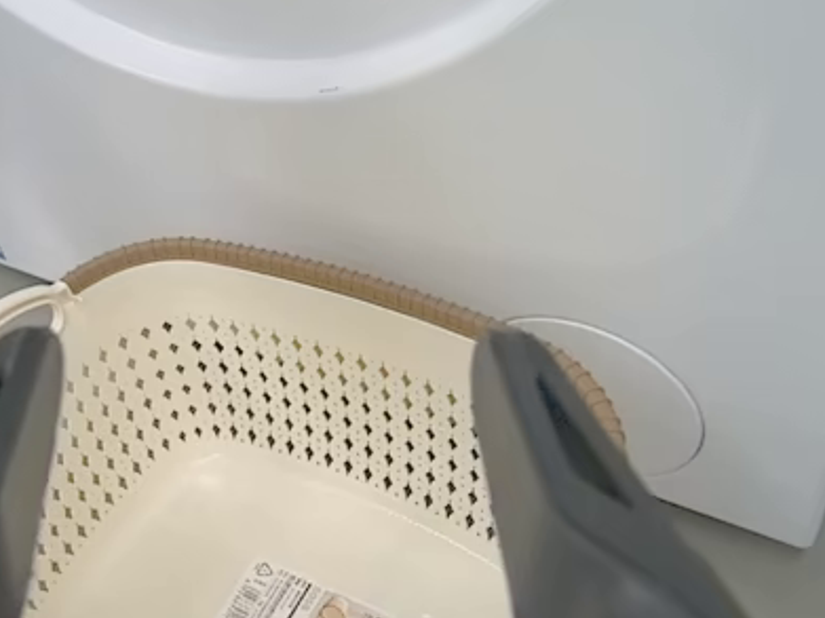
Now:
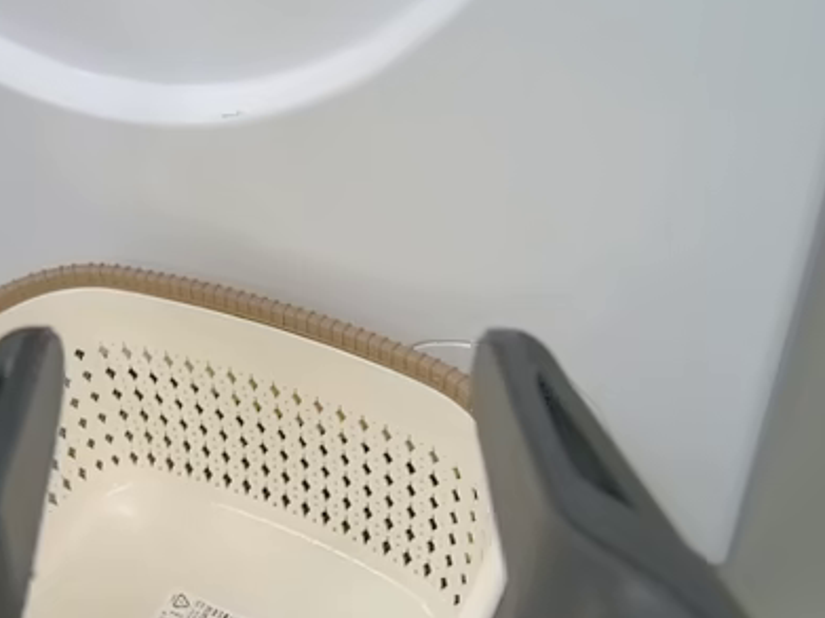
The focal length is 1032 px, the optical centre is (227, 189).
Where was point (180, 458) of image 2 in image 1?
[262, 430]
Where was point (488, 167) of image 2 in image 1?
[590, 143]
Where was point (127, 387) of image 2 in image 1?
[212, 359]
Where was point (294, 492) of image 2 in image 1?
[377, 466]
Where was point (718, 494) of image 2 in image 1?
[813, 471]
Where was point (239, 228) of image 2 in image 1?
[330, 203]
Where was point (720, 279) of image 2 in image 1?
out of view
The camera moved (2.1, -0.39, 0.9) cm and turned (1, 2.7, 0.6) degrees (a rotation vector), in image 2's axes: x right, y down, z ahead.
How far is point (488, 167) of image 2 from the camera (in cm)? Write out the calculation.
In image 1: (590, 143)
Lens distortion: small
Without the rotation = (590, 143) rotated by (-1, -2.7, -0.6) degrees = (536, 158)
Disparity in x = 536 - 488 = 48 px
Pixels from centre = 536 - 227 = 309 px
Depth = (focal length · move right - pixels from centre · move ahead) / disparity = (1032 · 2.1 - 309 · 0.9) / 48 = (2167.2 - 278.1) / 48 = 1889.1 / 48 = 39.4 cm
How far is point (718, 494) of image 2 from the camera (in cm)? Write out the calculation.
In image 1: (813, 471)
Lens distortion: small
Without the rotation = (813, 471) rotated by (-1, -2.7, -0.6) degrees = (756, 477)
Disparity in x = 756 - 718 = 38 px
Pixels from centre = 756 - 227 = 529 px
Depth = (focal length · move right - pixels from centre · move ahead) / disparity = (1032 · 2.1 - 529 · 0.9) / 38 = (2167.2 - 476.1) / 38 = 1691.1 / 38 = 44.5 cm
